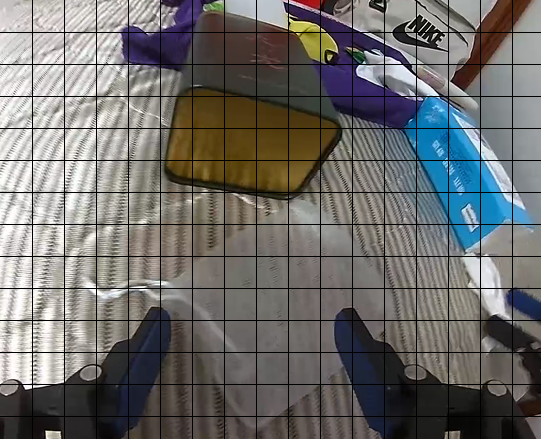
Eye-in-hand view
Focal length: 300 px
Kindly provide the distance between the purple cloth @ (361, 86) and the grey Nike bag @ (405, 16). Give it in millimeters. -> 338 mm
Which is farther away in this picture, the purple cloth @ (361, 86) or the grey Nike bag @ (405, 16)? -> the grey Nike bag
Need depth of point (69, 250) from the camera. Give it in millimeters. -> 117 mm
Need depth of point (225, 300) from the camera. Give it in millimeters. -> 134 mm
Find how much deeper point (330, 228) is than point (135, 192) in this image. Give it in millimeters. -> 38 mm
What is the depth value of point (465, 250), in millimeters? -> 230 mm
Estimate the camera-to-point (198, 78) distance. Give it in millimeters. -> 116 mm
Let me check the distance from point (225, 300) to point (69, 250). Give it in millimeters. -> 78 mm
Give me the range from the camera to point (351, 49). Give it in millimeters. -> 390 mm
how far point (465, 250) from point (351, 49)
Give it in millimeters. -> 327 mm
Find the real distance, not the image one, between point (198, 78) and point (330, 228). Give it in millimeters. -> 116 mm
